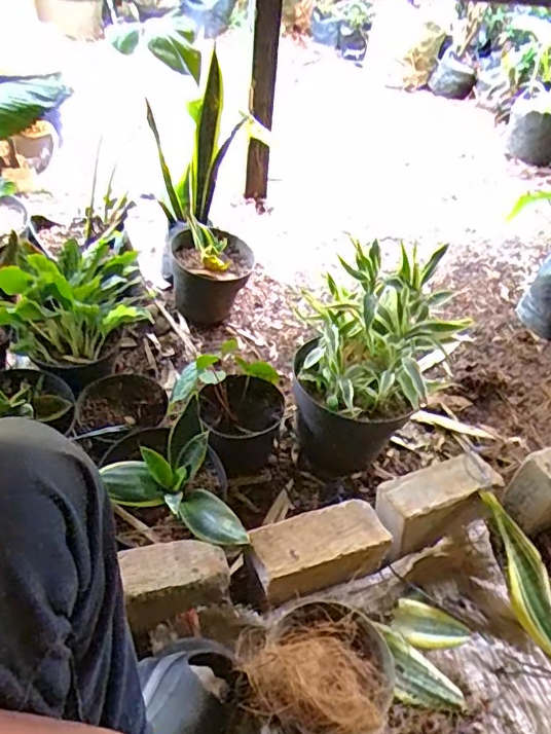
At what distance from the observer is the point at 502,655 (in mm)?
795

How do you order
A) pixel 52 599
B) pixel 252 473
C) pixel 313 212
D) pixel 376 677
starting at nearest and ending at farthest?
pixel 52 599, pixel 376 677, pixel 252 473, pixel 313 212

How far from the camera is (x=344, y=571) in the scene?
29.70 inches

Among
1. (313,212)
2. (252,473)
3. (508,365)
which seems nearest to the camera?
(252,473)

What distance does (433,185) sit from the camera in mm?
1794

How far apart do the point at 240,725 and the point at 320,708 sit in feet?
0.361

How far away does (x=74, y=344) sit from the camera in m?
1.036

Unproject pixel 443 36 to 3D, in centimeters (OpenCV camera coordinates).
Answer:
(63.7, -125.3, 217.9)

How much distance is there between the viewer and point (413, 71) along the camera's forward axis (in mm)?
2267

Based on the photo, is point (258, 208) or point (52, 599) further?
point (258, 208)

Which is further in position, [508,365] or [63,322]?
[508,365]

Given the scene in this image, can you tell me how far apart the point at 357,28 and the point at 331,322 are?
2.007 m

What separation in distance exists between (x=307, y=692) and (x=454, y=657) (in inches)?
12.16

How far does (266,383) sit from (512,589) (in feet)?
1.612

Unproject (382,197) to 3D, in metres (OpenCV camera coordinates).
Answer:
(0.312, -0.491, 1.669)

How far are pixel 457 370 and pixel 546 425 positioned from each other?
205 mm

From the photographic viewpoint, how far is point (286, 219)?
1.614 meters

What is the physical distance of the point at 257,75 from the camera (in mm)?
1266

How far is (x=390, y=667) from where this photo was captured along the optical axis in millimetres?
666

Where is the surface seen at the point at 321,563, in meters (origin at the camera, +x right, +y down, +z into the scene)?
(0.058, 0.250, 0.730)

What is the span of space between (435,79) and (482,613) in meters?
2.135

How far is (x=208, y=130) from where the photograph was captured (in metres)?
1.099

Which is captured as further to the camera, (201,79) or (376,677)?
(201,79)
